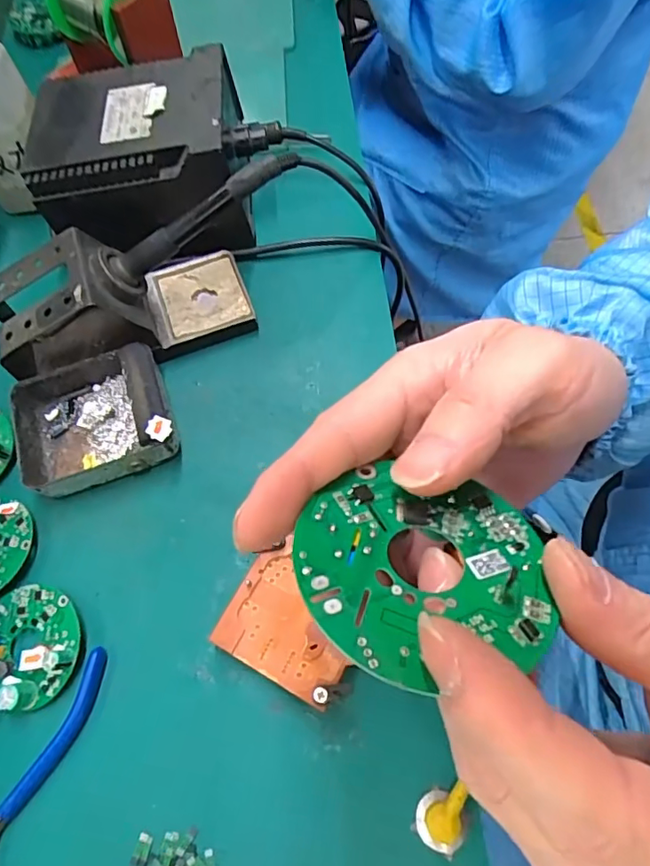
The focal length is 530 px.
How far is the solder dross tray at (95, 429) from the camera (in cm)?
34.1
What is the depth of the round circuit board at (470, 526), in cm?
13.1
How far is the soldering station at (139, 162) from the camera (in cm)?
39.8
